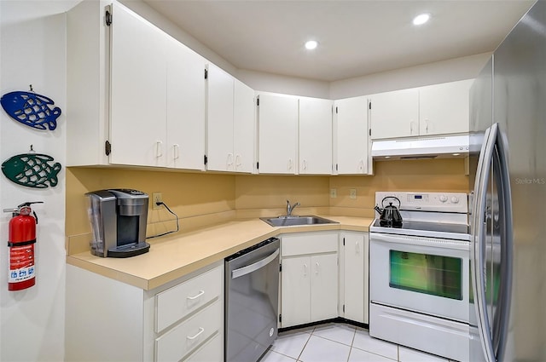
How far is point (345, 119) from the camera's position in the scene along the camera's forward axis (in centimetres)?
254

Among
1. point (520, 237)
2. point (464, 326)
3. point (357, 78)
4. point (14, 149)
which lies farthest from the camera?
point (357, 78)

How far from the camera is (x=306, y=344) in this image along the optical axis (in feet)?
6.60

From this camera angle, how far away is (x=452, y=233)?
6.08ft

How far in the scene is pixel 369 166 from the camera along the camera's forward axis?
246 cm

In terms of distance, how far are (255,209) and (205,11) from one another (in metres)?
1.81

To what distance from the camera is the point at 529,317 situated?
725 mm

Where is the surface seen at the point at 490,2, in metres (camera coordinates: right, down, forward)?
(1.46, -1.19, 1.65)

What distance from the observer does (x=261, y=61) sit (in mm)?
2512

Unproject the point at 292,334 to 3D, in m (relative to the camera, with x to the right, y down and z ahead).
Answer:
(0.17, 1.33, 2.15)

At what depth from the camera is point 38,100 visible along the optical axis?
3.97 ft

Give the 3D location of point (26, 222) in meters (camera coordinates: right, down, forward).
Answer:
(-1.11, 0.19, 1.12)

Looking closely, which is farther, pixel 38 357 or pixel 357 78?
pixel 357 78

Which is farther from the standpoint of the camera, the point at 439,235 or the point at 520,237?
the point at 439,235

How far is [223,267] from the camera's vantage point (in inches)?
56.4

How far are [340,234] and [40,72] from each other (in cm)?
228

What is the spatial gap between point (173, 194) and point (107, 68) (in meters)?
0.98

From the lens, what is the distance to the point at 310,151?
2.54m

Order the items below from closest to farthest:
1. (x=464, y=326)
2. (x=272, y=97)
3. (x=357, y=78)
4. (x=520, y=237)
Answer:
(x=520, y=237)
(x=464, y=326)
(x=272, y=97)
(x=357, y=78)

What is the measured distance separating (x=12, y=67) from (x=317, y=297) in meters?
2.47

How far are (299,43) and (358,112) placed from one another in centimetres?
88

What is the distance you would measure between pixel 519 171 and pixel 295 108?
192 centimetres
